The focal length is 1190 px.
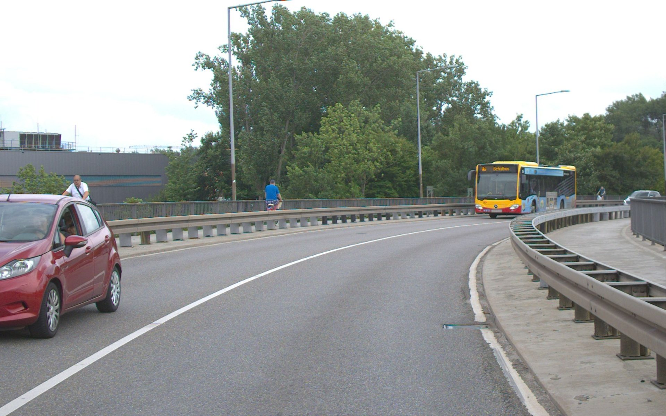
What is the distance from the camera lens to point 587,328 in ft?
38.7

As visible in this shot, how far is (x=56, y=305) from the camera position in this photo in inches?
474

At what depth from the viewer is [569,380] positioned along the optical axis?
9.01 metres

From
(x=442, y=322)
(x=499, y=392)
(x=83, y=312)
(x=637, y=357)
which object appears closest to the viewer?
(x=499, y=392)

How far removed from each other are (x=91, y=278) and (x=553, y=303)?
553 centimetres

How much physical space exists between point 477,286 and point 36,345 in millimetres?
8369

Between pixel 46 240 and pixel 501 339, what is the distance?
4843 mm

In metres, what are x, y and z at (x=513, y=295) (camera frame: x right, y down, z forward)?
(2.47, 1.23, 16.06)

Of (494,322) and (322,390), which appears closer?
(322,390)

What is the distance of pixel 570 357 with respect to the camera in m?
10.0

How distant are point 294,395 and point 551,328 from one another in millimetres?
4203

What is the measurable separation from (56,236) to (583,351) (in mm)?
5786

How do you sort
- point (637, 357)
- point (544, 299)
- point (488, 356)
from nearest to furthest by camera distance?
1. point (637, 357)
2. point (488, 356)
3. point (544, 299)

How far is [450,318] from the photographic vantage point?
13942mm

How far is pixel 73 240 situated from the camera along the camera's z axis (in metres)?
12.6

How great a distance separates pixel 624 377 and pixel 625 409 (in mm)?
1196

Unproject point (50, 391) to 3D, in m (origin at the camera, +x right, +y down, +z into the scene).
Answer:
(-2.04, 1.36, 8.67)

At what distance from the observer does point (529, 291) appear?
640 inches

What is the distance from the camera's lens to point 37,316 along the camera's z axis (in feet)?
39.2

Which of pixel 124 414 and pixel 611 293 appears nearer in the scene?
pixel 124 414

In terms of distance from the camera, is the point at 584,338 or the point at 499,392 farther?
the point at 584,338

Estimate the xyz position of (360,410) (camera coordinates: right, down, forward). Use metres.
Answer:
(0.20, 1.39, 8.05)

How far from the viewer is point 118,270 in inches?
537
